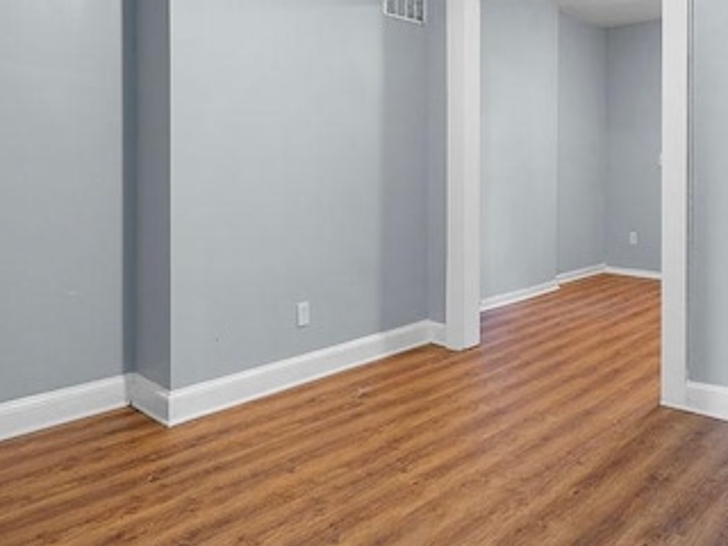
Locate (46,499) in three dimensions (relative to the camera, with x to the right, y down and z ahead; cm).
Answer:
(-110, 78, 259)

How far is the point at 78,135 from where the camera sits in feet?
10.4

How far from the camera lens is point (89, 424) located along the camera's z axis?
10.7ft

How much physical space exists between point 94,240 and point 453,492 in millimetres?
1994

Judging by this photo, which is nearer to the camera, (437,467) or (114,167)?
(437,467)

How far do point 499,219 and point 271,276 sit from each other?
2.72 meters

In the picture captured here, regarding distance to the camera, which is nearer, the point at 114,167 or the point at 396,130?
the point at 114,167

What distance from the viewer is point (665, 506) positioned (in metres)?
2.39

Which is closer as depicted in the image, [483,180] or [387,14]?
[387,14]

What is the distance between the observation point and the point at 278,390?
363 cm

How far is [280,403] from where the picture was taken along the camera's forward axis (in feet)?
11.4

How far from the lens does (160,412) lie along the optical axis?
10.7 ft

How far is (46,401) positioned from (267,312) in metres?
1.04

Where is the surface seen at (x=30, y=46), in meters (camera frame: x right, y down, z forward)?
(-1.44, -1.00, 2.98)

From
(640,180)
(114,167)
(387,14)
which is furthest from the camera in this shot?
(640,180)

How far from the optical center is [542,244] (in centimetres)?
621

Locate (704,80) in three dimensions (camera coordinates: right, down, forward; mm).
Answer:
(1635, -923, 3060)

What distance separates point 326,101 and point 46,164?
1.44 metres

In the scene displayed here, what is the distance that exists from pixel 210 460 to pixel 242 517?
49 centimetres

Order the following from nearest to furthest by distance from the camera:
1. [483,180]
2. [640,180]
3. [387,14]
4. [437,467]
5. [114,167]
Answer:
[437,467] → [114,167] → [387,14] → [483,180] → [640,180]

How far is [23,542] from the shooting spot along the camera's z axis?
232 cm

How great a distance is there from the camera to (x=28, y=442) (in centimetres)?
307

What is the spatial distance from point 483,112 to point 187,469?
3.82 m
